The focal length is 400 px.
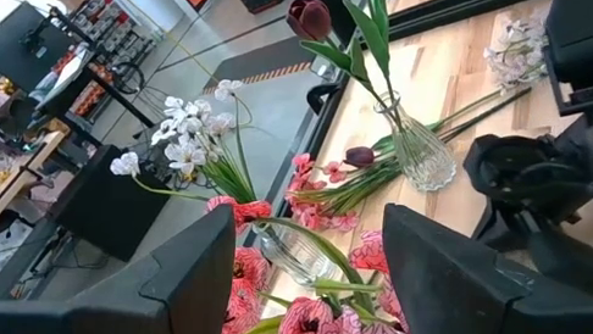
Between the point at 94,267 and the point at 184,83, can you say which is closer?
the point at 94,267

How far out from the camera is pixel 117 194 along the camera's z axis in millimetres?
2602

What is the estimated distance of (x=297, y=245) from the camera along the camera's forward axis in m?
0.521

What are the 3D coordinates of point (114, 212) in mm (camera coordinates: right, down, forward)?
(-1225, 307, 2592)

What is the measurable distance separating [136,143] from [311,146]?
10.990 feet

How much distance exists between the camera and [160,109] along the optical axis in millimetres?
3892

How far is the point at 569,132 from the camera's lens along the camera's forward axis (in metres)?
0.354

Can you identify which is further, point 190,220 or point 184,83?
point 184,83

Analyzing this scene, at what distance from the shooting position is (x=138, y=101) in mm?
4128

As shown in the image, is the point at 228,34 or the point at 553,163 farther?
the point at 228,34

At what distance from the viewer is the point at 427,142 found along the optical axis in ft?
1.661

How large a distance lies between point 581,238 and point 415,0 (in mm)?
613

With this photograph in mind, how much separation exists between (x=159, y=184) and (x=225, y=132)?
99.80 inches

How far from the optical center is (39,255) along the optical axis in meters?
2.609

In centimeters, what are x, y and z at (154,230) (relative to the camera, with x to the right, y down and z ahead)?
(-99.0, 44.4, 271.0)

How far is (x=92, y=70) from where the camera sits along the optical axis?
121.41 inches

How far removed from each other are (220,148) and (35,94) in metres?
3.148
